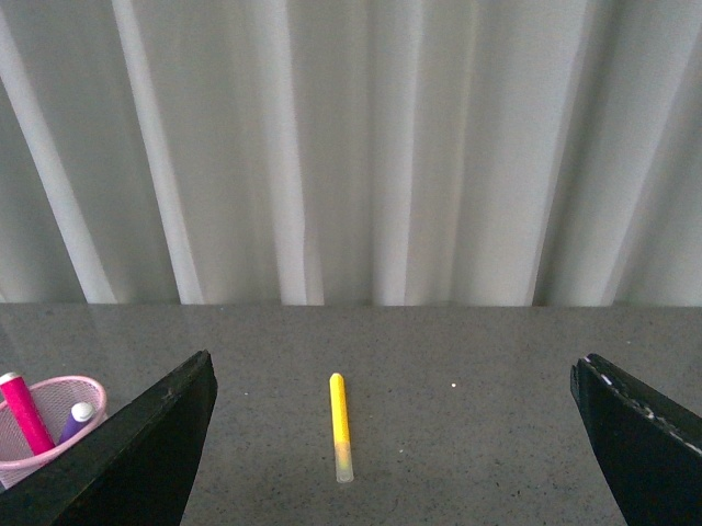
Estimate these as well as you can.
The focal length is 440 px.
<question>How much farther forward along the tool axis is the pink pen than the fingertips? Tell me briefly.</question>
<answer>17.2 centimeters ahead.</answer>
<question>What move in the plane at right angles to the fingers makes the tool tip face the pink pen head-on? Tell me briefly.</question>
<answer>Go 27.6 centimeters left and 18.5 centimeters down.</answer>
